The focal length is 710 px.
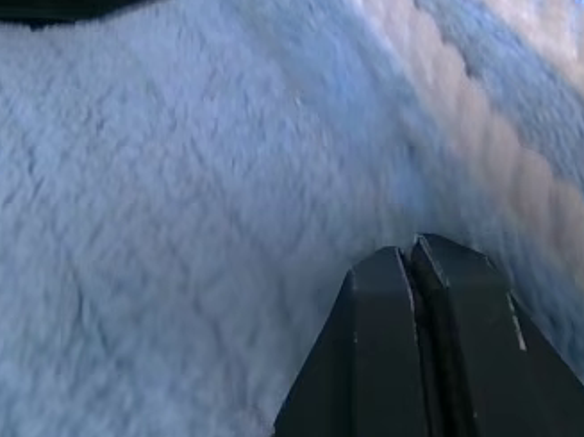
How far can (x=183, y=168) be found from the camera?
0.103 m

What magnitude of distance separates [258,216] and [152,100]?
0.092 ft

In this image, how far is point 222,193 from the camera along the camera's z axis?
10.1cm

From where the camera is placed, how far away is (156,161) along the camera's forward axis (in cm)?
10.3

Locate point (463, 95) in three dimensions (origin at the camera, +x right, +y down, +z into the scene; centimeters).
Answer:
(2.4, -1.7, 9.7)

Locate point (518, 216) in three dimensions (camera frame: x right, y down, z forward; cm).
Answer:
(2.9, 0.0, 8.8)

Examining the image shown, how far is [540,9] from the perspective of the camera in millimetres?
105

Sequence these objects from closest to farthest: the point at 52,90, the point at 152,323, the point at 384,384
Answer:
the point at 384,384, the point at 152,323, the point at 52,90

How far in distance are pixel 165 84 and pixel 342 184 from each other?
0.114ft

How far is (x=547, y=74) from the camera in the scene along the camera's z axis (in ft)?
0.312

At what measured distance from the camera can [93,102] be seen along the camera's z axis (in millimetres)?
109

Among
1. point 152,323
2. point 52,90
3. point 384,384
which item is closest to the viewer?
point 384,384

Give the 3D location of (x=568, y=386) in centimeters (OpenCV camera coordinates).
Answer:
(2.6, 1.6, 6.4)

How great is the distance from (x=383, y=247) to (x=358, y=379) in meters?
0.033

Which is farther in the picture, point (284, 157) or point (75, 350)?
point (284, 157)

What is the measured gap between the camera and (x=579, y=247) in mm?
83

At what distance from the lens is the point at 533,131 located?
91mm

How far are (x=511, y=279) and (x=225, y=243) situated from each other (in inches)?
1.47

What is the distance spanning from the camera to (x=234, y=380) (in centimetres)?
8.1

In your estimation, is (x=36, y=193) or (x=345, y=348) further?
(x=36, y=193)

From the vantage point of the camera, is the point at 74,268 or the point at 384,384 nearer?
the point at 384,384
